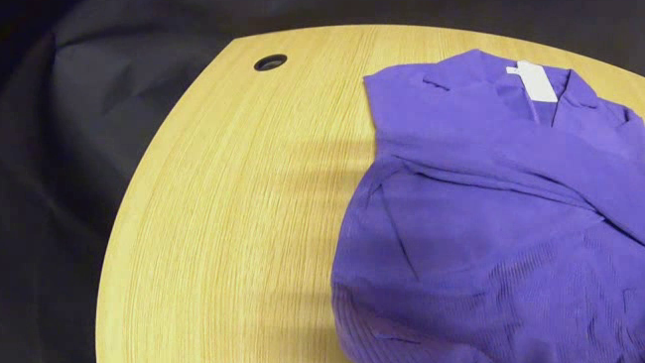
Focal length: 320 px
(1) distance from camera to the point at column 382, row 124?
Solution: 0.390 meters
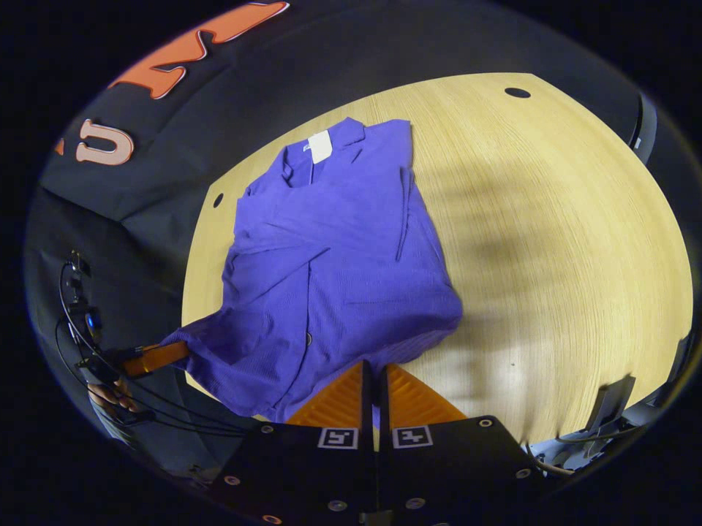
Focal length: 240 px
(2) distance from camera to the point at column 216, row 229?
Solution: 0.549 meters
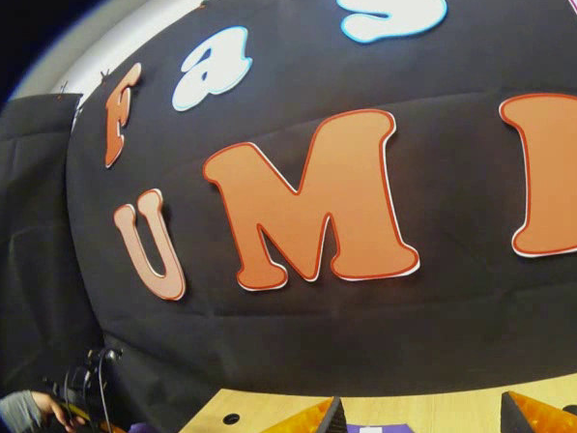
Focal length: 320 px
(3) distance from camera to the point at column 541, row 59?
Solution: 0.297 meters
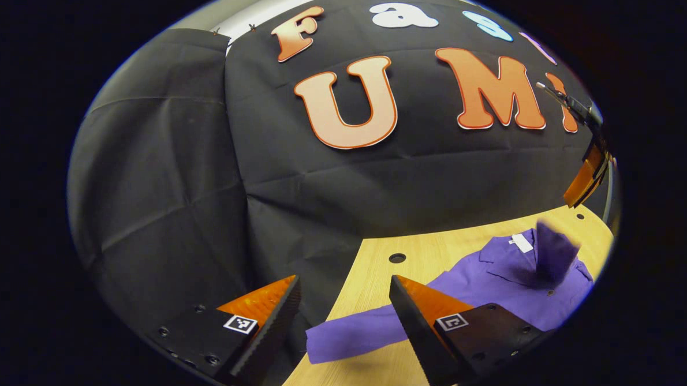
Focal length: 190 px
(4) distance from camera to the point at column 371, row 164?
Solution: 0.589 meters
